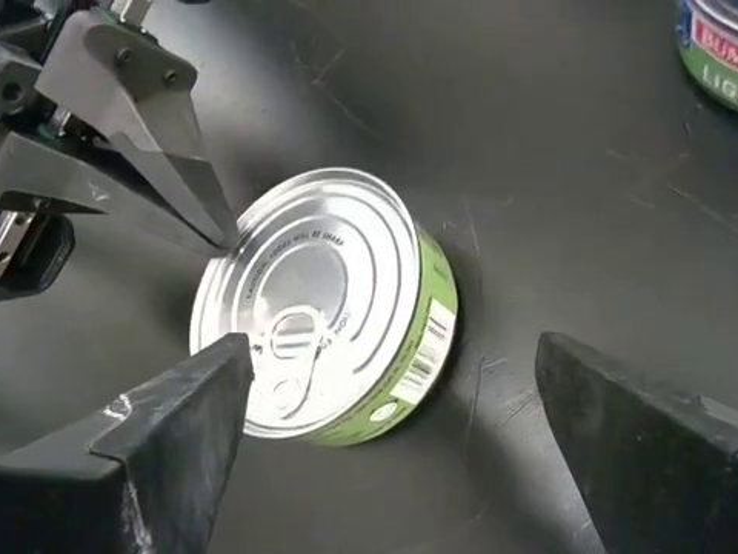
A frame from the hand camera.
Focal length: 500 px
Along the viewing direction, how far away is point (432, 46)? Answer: About 20.3 centimeters.
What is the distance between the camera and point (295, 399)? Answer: About 13.9 centimeters.
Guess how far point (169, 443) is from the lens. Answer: About 6.8 centimeters.
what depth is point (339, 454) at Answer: About 16.7 centimeters.
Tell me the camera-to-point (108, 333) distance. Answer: About 25.5 centimeters.
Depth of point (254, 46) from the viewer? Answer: About 26.9 centimeters.
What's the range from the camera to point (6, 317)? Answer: About 31.9 centimeters.
